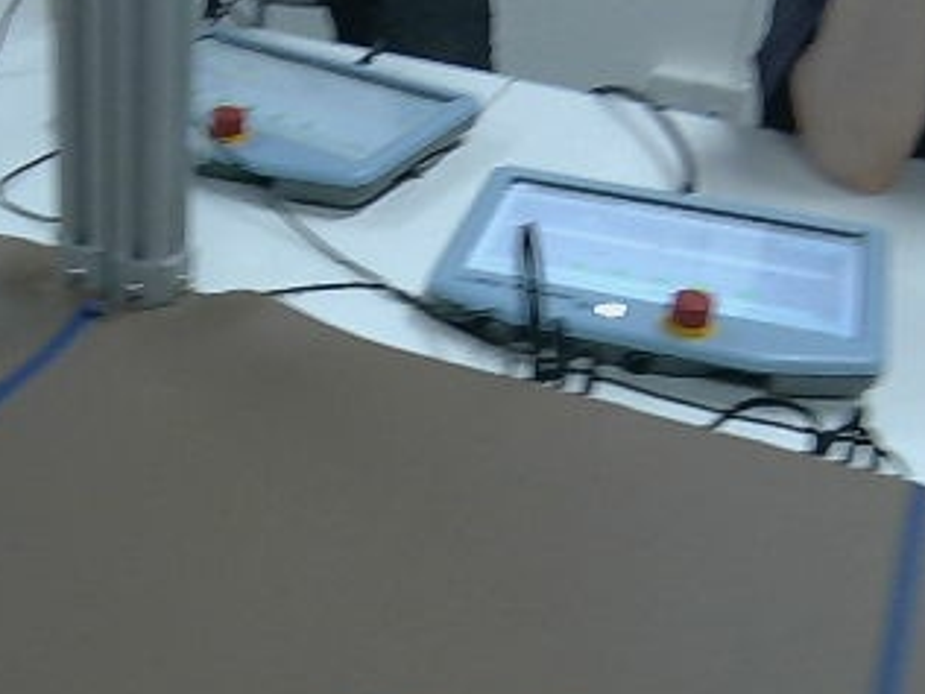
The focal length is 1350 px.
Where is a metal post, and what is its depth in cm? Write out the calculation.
Location: (124, 45)
Opposite edges: (54, 48), (191, 48)
Size in the image = 191 - 54 = 137 px
Real size ≈ 6.2 cm
Depth = focal length * real size / size in the image = 1350 * 6.2 / 137 = 61.1 cm
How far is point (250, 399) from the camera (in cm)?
62.7
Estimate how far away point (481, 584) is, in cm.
53.2
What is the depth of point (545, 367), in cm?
85.3
